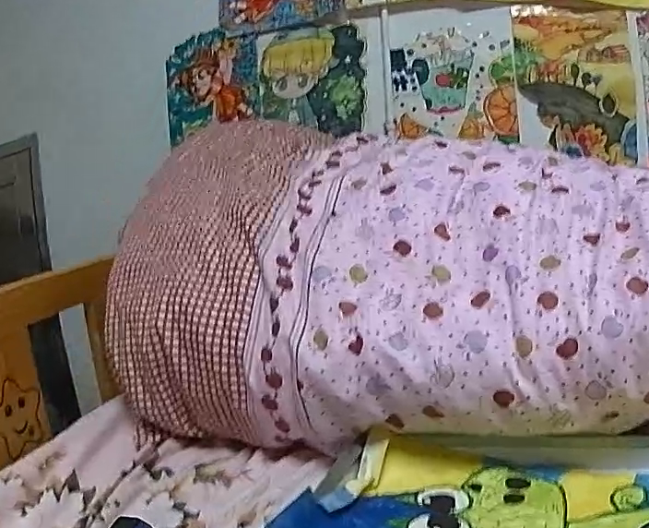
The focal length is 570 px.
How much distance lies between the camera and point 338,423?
531 millimetres

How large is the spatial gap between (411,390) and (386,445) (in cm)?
8.6

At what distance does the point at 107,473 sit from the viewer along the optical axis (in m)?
0.581

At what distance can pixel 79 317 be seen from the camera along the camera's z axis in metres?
1.556

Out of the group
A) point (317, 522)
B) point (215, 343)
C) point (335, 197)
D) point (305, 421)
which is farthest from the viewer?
point (335, 197)

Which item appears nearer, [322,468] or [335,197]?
[322,468]

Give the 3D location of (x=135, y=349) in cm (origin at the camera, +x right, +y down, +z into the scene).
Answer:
(-22.1, 9.2, 62.8)

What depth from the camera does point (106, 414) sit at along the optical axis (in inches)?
26.64

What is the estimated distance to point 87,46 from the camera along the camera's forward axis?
1.393 m

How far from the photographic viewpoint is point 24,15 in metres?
1.449

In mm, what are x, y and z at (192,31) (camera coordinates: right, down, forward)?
(-334, -578, 1297)

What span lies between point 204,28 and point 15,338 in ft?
3.075

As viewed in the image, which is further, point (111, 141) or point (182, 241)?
point (111, 141)

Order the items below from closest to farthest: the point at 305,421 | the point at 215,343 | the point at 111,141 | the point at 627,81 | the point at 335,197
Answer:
the point at 305,421 → the point at 215,343 → the point at 335,197 → the point at 627,81 → the point at 111,141

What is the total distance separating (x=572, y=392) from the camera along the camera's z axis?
0.428 metres

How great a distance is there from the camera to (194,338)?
58.7cm

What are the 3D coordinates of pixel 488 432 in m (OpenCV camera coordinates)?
(0.145, 0.148, 0.474)

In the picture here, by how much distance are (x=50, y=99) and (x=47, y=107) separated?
2.5cm

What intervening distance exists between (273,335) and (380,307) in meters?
0.108

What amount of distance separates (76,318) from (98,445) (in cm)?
104.4

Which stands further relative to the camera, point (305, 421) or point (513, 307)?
point (305, 421)

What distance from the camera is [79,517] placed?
50.0cm

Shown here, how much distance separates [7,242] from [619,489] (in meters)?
1.707
